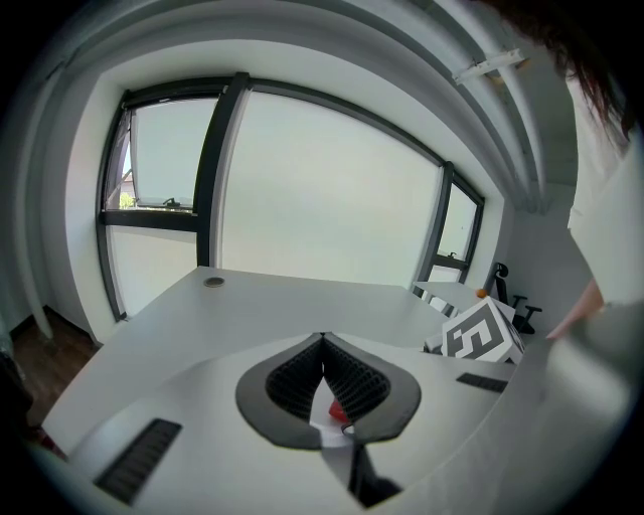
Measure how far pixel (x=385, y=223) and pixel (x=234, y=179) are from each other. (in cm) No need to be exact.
Approximately 100 cm.

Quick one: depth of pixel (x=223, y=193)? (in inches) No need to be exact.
Approximately 28 in.

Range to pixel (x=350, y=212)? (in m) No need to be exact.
Approximately 0.94 m.

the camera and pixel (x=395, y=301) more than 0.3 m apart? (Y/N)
Y.

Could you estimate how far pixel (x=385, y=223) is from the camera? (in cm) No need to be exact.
Approximately 103 cm.

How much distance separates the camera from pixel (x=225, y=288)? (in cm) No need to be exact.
Approximately 39 cm.

